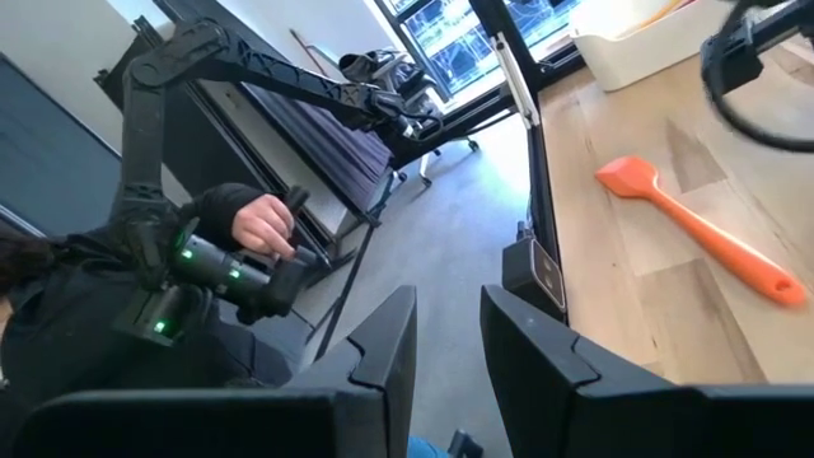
[INFO] the orange spatula located at (628, 176) L-R distance from jaws (cm; positive means right): 17.9
[INFO] the orange spatula located at (628, 176) distance to camera (cm): 36.1
